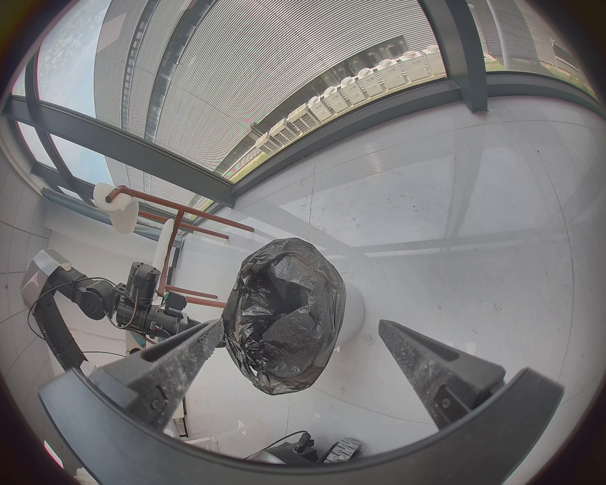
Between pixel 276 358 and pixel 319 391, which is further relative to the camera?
pixel 319 391

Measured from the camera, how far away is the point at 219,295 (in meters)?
0.996

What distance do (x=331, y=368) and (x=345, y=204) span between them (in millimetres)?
517

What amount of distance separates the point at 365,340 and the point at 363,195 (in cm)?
42.1

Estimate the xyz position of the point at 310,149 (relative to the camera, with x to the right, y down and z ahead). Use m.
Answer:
(0.035, -0.431, 0.691)

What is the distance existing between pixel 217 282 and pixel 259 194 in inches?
26.19

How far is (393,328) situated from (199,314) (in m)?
1.574

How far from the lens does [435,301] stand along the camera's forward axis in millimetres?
293

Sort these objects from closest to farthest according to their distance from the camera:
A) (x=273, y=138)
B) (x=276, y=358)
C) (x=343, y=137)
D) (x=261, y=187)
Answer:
1. (x=276, y=358)
2. (x=343, y=137)
3. (x=273, y=138)
4. (x=261, y=187)

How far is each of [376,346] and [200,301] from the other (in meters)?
0.715

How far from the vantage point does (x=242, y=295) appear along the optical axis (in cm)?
33.1

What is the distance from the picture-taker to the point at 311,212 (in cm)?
62.7

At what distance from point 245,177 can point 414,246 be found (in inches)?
42.49

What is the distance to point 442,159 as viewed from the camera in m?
0.336

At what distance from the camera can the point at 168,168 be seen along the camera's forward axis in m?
0.821

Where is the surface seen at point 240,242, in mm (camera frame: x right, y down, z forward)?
(-378, -8, 959)

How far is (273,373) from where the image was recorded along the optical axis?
235 millimetres

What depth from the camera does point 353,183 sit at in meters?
0.527

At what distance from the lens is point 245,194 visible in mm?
1102

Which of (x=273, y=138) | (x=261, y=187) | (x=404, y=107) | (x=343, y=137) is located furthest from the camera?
(x=261, y=187)

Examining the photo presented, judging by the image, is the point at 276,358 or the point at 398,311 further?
the point at 398,311

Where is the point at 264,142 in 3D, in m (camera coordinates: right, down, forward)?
(-0.202, -0.531, 0.777)
